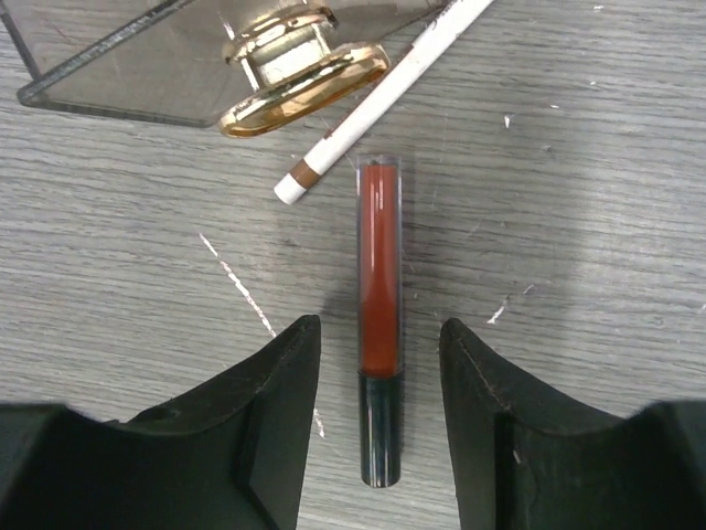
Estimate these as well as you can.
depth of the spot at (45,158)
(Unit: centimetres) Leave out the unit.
16.5
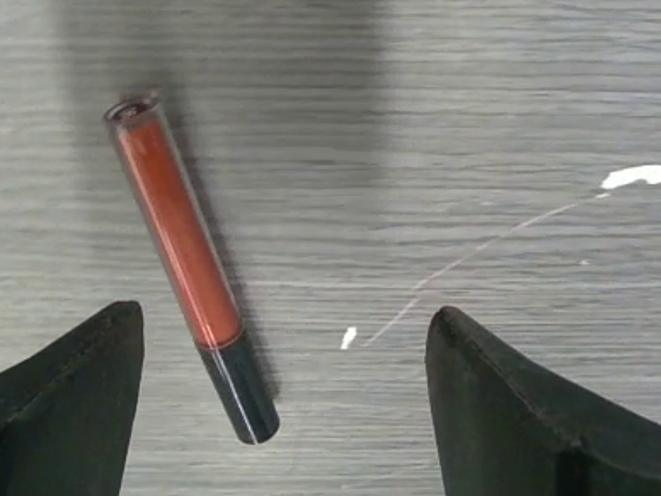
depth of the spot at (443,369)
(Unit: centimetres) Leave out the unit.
13.4
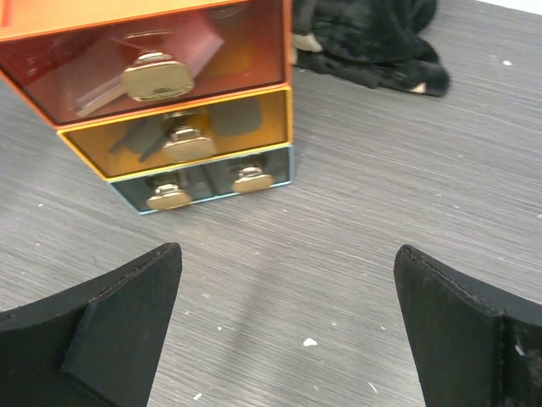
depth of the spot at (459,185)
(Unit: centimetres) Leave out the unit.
38.0
